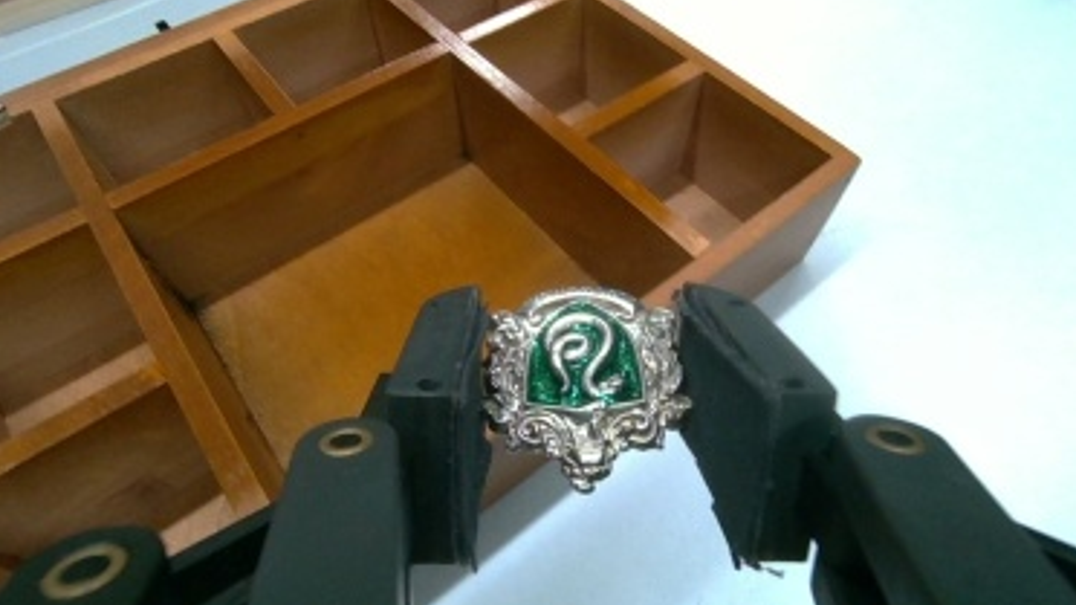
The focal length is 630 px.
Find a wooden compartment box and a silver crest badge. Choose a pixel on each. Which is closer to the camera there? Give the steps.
Wooden compartment box: at (426, 128), depth ~ 23.8 cm
Silver crest badge: at (582, 366), depth ~ 8.7 cm
Depths: 8.7 < 23.8
Closer to the camera: silver crest badge
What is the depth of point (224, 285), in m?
0.226
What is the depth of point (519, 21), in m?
0.233
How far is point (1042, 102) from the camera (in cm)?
28.2
